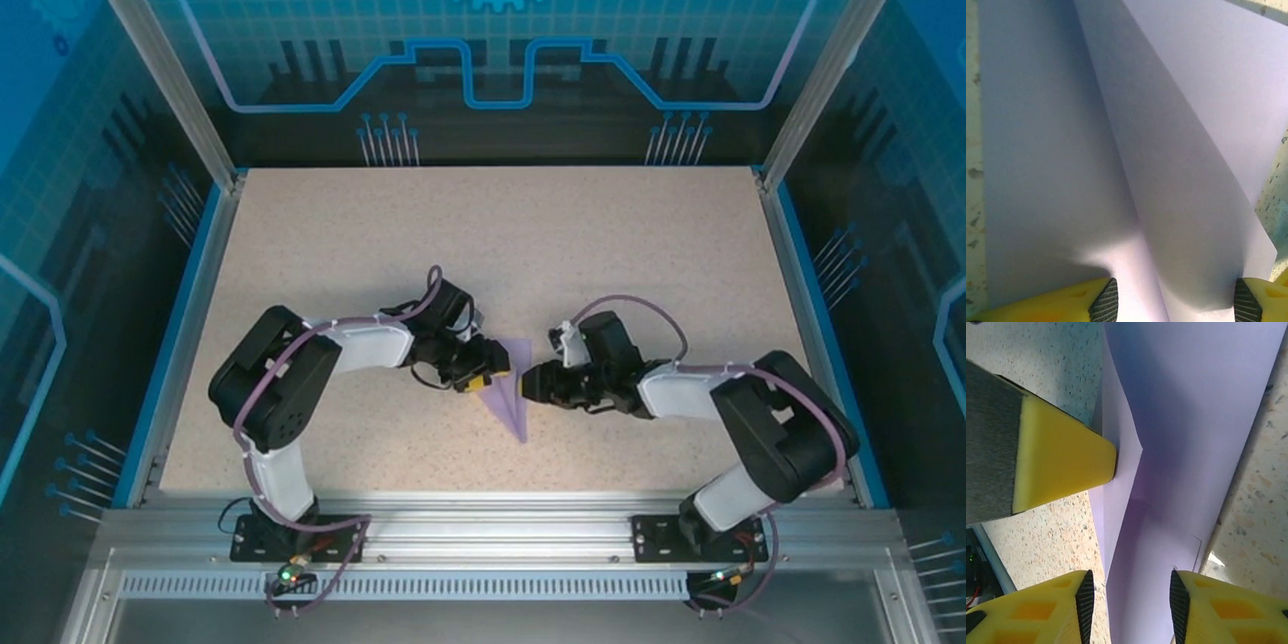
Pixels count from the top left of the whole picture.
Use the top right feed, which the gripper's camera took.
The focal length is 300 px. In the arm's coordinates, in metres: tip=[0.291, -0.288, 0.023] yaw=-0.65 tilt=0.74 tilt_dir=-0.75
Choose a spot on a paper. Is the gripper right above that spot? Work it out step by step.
Paper: pixel (1178, 151)
Going straight down, the gripper lands at: (1164, 282)
Gap right in the picture ≈ 0.004 m
Gap up in the picture ≈ 0.046 m
Picture right, in the arm's axes = (cos(yaw), sin(yaw)) = (cos(-0.65), sin(-0.65)) = (0.796, -0.605)
Picture up, in the arm's axes = (-sin(yaw), cos(yaw)) = (0.605, 0.796)
Move = gap right × picture right + gap up × picture up = 0.004 × (0.796, -0.605) + 0.046 × (0.605, 0.796) = (0.031, 0.034) m
New position = tip + move = (0.291, -0.288) + (0.031, 0.034) = (0.322, -0.254) m
Length of the move = √(0.031² + 0.034²) = 0.046 m
Lined up (within 0.02 m)? 0.046 ≥ 0.02, so no
